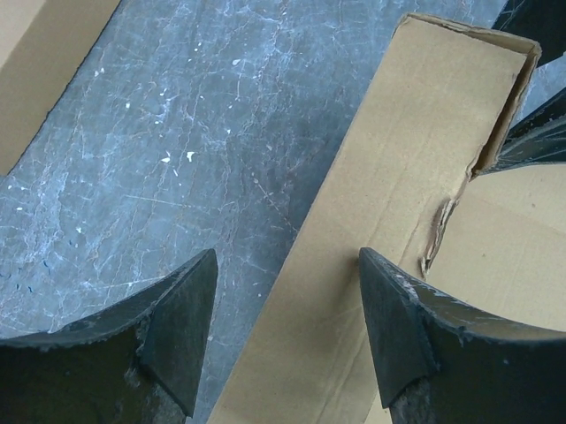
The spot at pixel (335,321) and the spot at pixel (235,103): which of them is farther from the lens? the spot at pixel (235,103)
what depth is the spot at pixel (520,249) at 0.315 meters
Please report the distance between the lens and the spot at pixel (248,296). 0.323 meters
